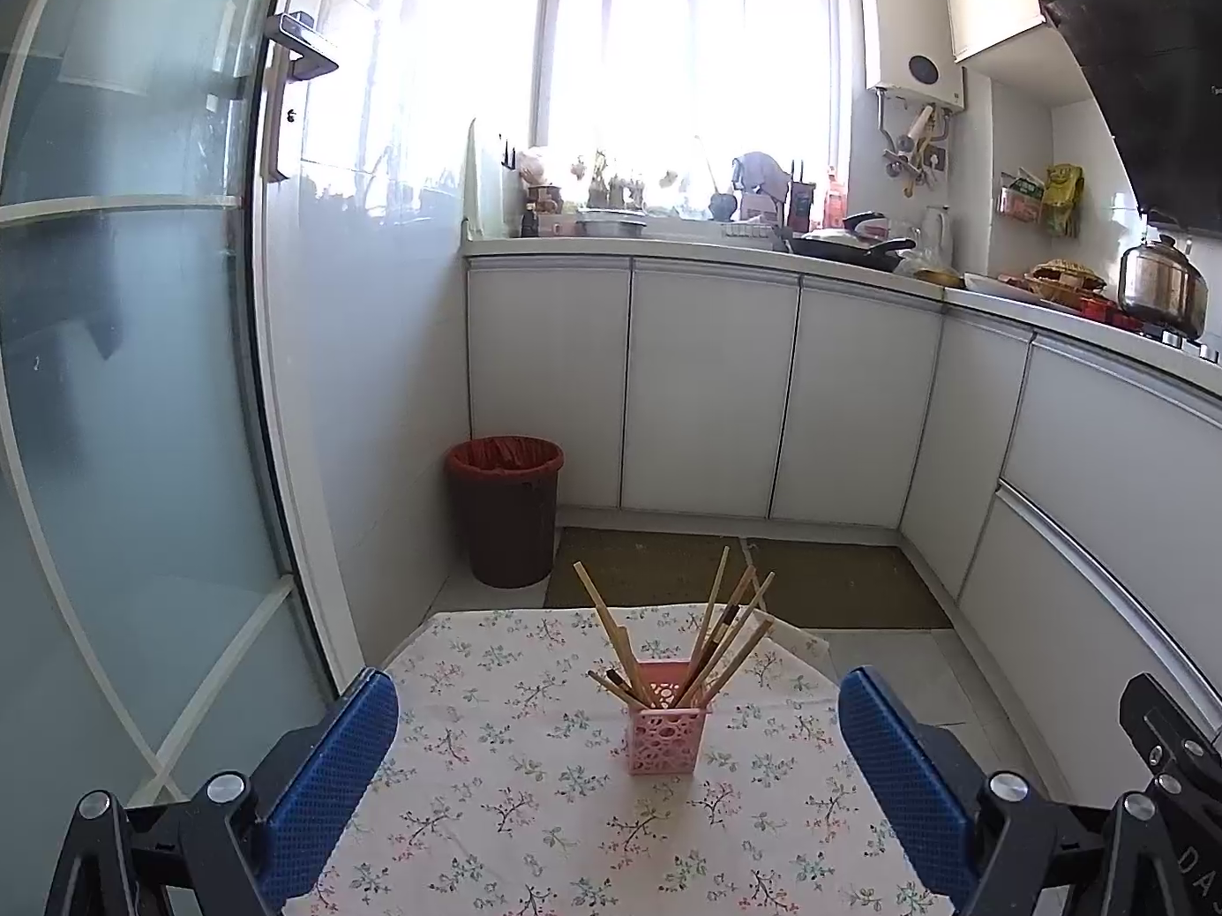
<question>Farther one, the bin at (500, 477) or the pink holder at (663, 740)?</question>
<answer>The bin.</answer>
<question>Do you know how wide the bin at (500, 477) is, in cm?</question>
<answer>23.1cm.</answer>
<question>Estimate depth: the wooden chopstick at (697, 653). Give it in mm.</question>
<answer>527mm.</answer>
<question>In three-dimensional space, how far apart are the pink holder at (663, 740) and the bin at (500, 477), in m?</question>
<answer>0.730m.</answer>
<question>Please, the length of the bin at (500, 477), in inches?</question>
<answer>14.5in.</answer>
